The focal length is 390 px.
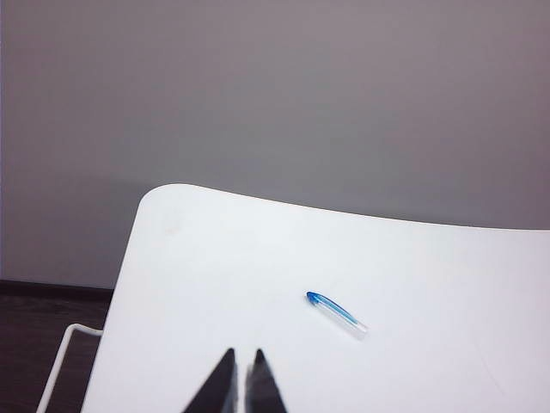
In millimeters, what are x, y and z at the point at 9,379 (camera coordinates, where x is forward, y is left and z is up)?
(847, 596, -374)

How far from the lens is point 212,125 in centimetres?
69.8

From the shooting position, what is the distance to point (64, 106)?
2.196ft

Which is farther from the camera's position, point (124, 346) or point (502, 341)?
point (502, 341)

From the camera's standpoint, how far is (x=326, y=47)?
620 millimetres

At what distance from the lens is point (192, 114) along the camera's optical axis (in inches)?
26.87

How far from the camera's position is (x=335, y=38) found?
612 millimetres

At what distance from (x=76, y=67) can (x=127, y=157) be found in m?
0.175

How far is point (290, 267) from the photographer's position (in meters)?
0.403

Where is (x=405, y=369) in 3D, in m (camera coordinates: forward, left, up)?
(0.335, -0.105, -0.138)

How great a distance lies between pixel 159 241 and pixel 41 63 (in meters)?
0.434

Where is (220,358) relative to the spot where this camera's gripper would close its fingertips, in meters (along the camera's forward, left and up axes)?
(0.214, 0.040, -0.081)

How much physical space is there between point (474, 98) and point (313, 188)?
0.331 m

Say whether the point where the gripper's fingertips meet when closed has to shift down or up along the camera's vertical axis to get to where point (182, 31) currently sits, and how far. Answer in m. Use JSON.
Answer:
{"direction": "up", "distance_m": 0.306}

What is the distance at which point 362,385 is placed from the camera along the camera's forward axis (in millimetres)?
316

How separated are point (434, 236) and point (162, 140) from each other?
1.618ft

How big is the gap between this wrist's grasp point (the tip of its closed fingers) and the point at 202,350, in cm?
23.6

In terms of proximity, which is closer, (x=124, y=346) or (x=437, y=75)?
(x=124, y=346)

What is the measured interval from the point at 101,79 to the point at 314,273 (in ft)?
1.612

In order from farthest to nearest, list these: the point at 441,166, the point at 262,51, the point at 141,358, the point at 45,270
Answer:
1. the point at 45,270
2. the point at 441,166
3. the point at 262,51
4. the point at 141,358

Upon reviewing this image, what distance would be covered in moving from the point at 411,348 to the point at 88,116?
2.063ft

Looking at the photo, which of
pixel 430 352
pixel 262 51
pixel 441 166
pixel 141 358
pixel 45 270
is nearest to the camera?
pixel 141 358

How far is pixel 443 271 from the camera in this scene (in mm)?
446

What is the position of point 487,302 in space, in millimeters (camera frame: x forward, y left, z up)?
(421, -220, -102)

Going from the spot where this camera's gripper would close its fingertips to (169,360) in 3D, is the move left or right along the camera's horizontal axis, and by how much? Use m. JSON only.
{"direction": "left", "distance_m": 0.077}

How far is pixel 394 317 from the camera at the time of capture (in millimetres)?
379

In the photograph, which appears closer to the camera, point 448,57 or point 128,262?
point 128,262
